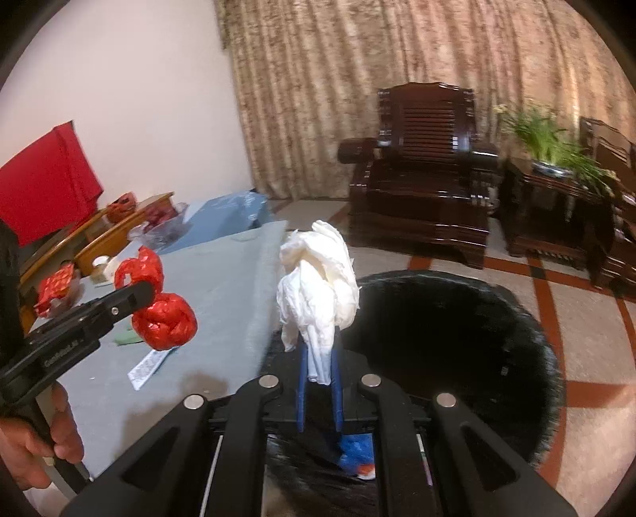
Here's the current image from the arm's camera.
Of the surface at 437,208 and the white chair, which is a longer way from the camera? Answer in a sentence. I don't see a white chair.
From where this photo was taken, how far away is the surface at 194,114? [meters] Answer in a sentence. The surface at 194,114 lies at roughly 1.741 m from the camera.
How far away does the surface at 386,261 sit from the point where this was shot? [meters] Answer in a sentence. The camera is separated from the surface at 386,261 by 1.291 m.
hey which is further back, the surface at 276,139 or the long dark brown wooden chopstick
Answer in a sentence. I can't see the long dark brown wooden chopstick here.
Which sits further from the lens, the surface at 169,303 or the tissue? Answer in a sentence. Between the tissue and the surface at 169,303, the more distant from the lens is the surface at 169,303.
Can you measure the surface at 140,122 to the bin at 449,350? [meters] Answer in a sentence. The distance separating the surface at 140,122 and the bin at 449,350 is roughly 2.334 m.
